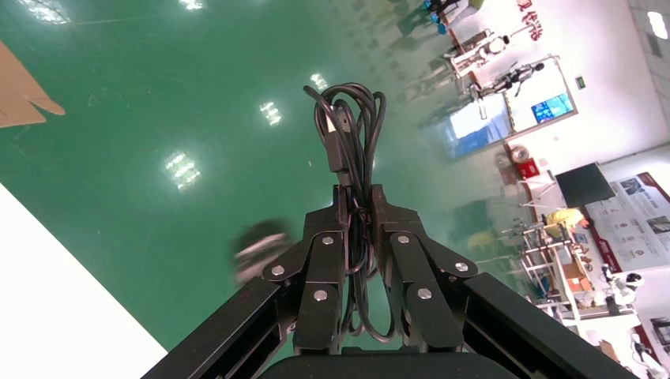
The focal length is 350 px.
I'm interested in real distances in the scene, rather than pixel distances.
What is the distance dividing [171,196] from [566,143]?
5.515 metres

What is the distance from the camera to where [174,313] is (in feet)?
1.523

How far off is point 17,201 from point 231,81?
1.419ft

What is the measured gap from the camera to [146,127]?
52.1cm

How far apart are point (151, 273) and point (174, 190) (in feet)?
0.428

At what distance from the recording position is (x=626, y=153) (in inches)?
180.42

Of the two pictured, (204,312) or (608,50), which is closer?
(204,312)

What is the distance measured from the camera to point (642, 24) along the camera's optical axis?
444.7cm

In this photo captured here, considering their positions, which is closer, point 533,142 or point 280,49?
point 280,49

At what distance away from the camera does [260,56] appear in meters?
0.819

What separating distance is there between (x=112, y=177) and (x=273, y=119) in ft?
1.266

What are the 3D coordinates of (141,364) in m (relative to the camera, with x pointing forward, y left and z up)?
(0.412, 0.236, -0.207)

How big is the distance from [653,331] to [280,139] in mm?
5377

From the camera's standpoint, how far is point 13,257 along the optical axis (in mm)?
355

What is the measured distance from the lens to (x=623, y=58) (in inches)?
179.46

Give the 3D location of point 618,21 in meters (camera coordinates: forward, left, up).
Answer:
(4.561, -3.752, 2.293)

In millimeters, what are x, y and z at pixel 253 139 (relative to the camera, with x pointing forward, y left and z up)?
(703, 171, 110)

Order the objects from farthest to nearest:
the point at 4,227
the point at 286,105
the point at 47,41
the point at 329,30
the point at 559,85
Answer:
the point at 559,85
the point at 329,30
the point at 286,105
the point at 47,41
the point at 4,227

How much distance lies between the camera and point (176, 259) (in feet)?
1.616

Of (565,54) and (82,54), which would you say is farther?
(565,54)

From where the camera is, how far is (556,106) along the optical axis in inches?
174.03

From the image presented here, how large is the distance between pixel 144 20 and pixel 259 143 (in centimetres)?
28.7

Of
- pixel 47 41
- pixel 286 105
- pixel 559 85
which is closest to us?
pixel 47 41
